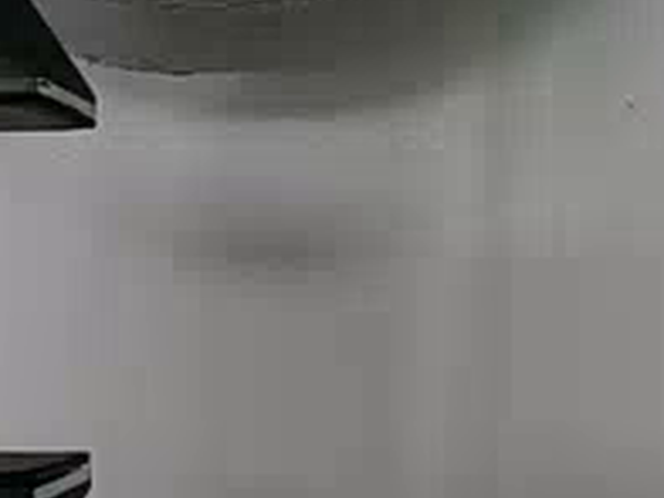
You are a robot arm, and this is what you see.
The range from the camera to point (523,418) is 9 inches.
Point (208,62) and point (32,337) sit about 4 inches from each other.
The real-world distance between point (150,469) and point (255,147) is approximately 4 inches.
Checking point (208,62) against point (255,147), the farther from the camera turns out to be point (255,147).
The distance from the camera to point (150,469) comes out to 9 inches.
Along the camera's viewing axis, point (337,448) is 9 inches out.
